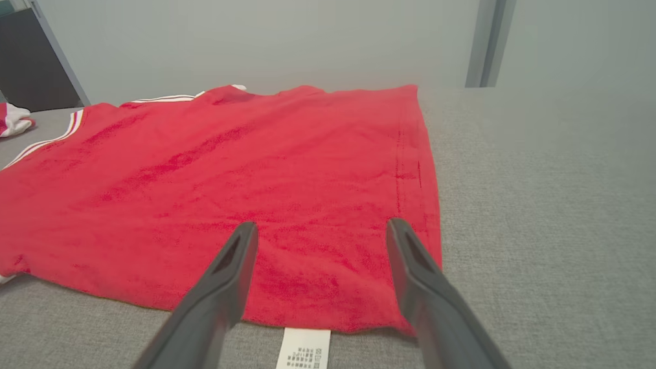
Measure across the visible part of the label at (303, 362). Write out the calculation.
True size ≈ 2.4 cm
Edge pixels: (277, 359), (327, 365)
Size in pixels = √((327 - 277)² + (365 - 359)²) = 50 px
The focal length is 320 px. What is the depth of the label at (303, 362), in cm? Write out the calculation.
Depth = focal length × true size / size in pixels = 320 × 2.4 / 50 = 15.4 cm
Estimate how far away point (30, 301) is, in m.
0.194
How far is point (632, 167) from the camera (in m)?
0.241
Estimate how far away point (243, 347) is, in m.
0.160
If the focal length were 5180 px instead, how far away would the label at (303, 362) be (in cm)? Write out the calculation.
Depth = focal length × true size / size in pixels = 5180 × 2.4 / 50 = 248.6 cm
